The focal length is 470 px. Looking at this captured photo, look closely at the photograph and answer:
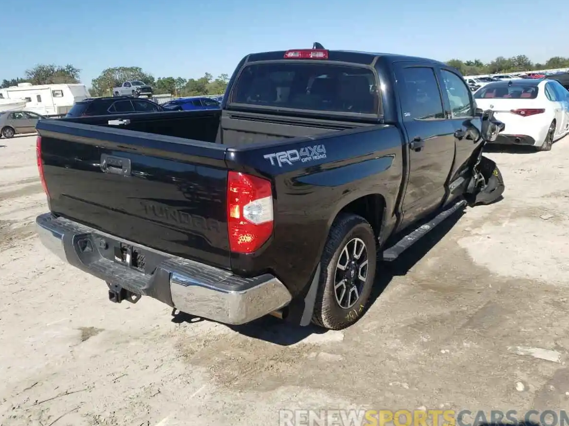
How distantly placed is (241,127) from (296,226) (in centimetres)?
218

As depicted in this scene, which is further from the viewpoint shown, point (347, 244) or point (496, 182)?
point (496, 182)

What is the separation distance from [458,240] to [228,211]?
12.9 ft

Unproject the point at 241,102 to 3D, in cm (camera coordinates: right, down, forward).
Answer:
(-44, -115, 485)

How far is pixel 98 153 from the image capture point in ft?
10.2

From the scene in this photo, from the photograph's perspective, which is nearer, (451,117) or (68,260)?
(68,260)

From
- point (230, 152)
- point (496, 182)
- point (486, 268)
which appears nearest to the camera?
point (230, 152)

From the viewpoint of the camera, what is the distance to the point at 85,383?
302cm

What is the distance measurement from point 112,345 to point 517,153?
1037 cm

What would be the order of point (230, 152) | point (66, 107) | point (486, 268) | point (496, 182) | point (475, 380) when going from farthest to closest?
1. point (66, 107)
2. point (496, 182)
3. point (486, 268)
4. point (475, 380)
5. point (230, 152)

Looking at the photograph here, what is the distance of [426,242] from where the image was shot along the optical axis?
5.63 meters

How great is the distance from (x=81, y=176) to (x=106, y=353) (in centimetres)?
128

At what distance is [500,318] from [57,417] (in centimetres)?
328

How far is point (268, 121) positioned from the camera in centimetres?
446

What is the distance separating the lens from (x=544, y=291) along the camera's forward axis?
4236 millimetres

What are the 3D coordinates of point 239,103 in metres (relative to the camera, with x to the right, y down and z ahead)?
(-0.47, -1.14, 4.86)

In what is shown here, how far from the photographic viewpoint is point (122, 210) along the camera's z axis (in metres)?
3.10

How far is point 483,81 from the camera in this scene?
35305 millimetres

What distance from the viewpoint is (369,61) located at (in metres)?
3.99

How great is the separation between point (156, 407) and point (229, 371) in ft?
1.74

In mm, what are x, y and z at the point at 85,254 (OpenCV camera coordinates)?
(-1410, 294, 3326)

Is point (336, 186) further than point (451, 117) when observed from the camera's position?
No

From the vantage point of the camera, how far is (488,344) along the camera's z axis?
3.43 meters
